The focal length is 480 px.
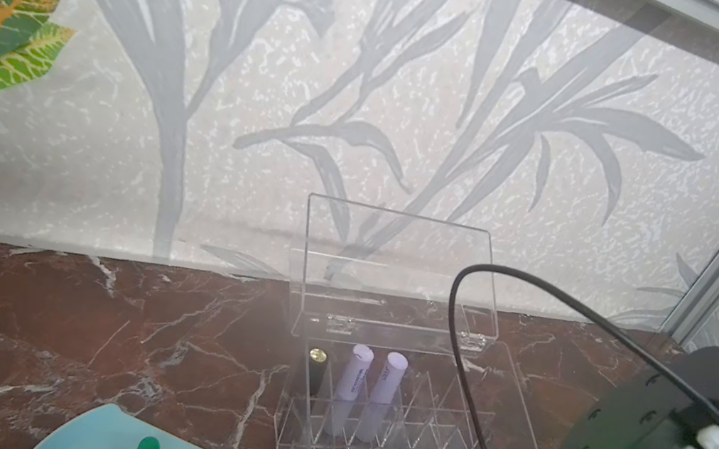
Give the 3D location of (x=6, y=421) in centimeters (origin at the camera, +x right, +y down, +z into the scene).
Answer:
(-24.0, 12.5, 30.2)

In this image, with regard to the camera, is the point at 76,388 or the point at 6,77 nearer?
the point at 6,77

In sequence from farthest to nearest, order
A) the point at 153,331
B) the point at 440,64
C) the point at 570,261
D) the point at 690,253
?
the point at 690,253 > the point at 570,261 > the point at 440,64 > the point at 153,331

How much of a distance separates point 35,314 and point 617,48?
64.7cm

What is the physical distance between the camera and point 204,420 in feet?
1.166

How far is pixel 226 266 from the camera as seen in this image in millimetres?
559

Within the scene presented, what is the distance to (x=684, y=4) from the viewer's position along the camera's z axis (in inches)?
20.52

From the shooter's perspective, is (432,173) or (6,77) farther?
(432,173)

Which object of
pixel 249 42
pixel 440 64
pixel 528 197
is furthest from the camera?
pixel 528 197

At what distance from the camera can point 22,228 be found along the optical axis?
47.9 cm

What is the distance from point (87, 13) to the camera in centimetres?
41.6

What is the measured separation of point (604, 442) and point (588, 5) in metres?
0.493

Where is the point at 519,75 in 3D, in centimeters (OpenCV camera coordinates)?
(17.6, -15.3, 55.6)

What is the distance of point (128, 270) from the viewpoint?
18.44 inches

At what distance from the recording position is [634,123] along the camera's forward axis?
62.9cm

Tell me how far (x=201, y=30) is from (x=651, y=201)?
62.5cm

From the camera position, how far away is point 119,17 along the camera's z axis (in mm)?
424

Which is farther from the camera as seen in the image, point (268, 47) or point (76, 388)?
point (268, 47)

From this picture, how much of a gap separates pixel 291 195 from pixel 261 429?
25.6 cm

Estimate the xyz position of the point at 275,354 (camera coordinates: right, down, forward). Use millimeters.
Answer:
(-81, 116, 440)

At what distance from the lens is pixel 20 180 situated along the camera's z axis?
46.0cm

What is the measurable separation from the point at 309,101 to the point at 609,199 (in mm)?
438

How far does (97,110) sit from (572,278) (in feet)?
2.167
